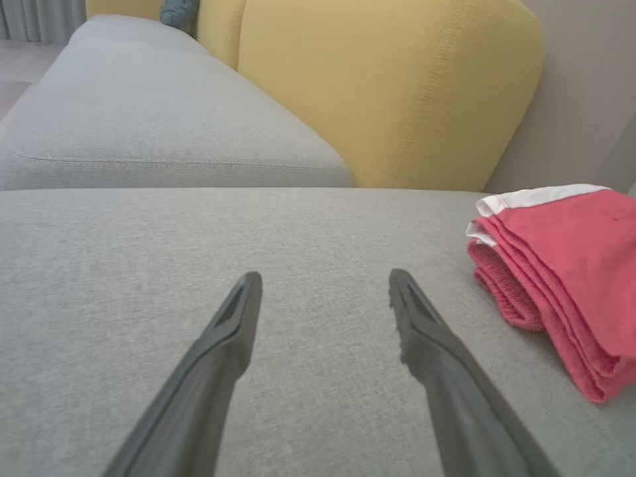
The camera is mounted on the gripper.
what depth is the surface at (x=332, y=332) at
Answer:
Approximately 7.7 in.
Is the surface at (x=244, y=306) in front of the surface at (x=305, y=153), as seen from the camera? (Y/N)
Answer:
Y
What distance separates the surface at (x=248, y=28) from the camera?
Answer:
That's 49.3 in.
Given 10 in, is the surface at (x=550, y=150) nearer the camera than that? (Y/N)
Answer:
N
